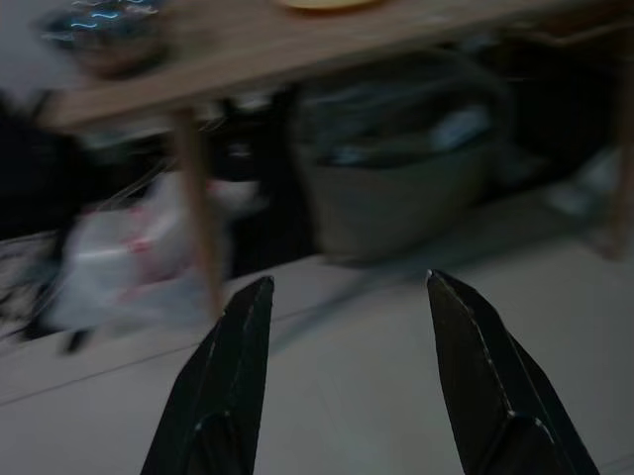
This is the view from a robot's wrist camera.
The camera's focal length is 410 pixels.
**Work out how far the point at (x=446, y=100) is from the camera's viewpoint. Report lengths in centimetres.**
87.2 centimeters

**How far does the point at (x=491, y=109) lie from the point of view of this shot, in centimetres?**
88.4 centimeters

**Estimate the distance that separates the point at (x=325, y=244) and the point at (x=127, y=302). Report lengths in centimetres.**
50.6 centimeters

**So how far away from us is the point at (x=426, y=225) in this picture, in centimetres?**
96.2 centimeters

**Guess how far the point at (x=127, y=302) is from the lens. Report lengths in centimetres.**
96.8 centimeters

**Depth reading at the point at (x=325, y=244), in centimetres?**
105.6 centimeters

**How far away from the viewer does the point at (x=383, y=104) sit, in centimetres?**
88.0 centimeters

